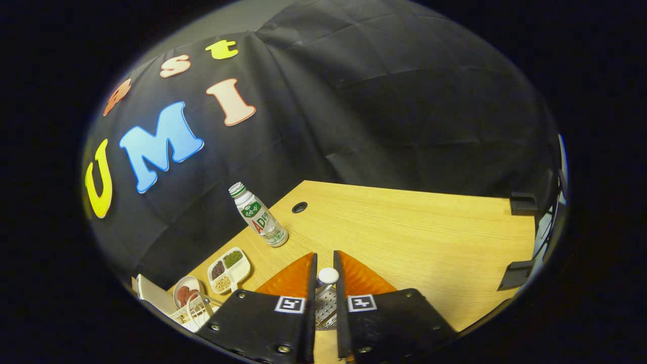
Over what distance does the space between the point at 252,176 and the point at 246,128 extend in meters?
0.26

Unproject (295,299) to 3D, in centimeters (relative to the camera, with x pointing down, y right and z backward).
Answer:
(6.5, -1.6, -6.5)

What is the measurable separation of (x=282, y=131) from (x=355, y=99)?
404 millimetres

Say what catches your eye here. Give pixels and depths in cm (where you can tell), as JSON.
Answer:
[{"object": "spoon", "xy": [327, 276], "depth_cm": 9.6}, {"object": "wooden counter", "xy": [404, 238], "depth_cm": 26.8}, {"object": "white wire dish rack", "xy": [195, 311]}, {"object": "orange plate", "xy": [291, 279], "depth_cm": 9.2}, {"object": "small bowl", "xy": [186, 293]}, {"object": "small bottle", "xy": [257, 215], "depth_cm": 33.1}]

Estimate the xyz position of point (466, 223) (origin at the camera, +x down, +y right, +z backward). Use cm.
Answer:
(7.3, 25.2, -21.6)

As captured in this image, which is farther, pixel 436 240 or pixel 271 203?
pixel 271 203

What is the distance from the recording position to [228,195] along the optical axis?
0.61m

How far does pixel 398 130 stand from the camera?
57.1 centimetres

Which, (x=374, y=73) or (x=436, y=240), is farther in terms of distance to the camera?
(x=374, y=73)

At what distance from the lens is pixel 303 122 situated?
0.79m

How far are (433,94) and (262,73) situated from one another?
81.3 centimetres

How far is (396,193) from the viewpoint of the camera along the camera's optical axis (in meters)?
0.40

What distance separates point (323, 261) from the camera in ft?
0.98

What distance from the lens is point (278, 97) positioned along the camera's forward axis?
0.71 m

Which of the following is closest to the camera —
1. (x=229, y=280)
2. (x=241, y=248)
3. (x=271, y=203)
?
(x=229, y=280)

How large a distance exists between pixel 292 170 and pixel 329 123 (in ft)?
1.08

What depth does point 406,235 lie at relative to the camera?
0.27 metres

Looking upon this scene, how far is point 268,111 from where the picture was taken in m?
0.71
